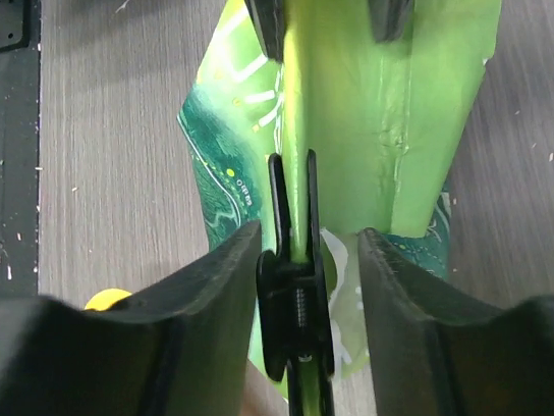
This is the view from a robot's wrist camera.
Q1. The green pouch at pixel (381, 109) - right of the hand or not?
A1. yes

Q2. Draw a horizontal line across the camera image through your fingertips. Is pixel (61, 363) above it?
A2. no

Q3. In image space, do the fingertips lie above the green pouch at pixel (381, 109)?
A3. no

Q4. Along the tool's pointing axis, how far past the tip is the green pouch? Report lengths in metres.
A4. 0.046 meters

